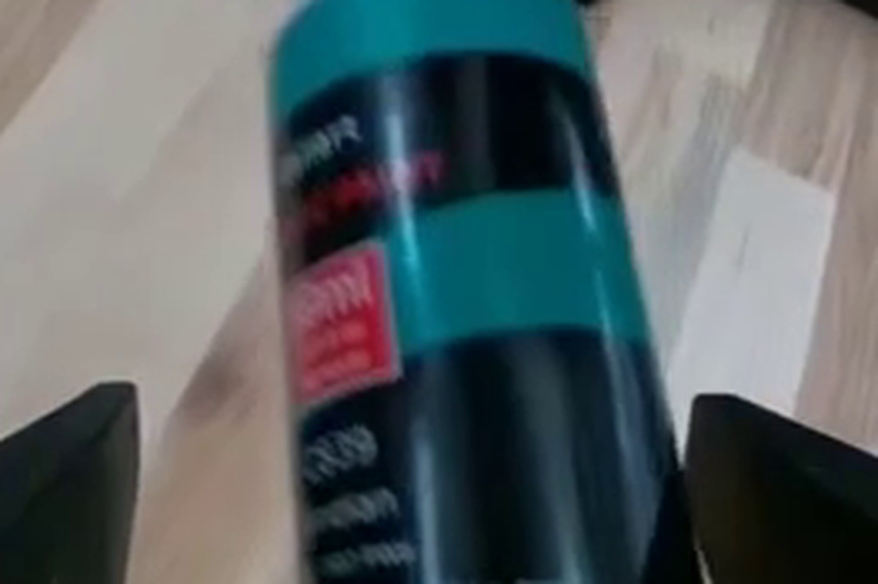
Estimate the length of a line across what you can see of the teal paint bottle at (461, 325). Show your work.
True span ≈ 2.9 cm
Edge pixels: (289, 337), (642, 313)
Apparent span = √((642 - 289)² + (337 - 313)²) = 354 px
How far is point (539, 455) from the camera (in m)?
0.079
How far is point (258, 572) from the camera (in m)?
0.285
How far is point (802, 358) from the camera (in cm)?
36.0
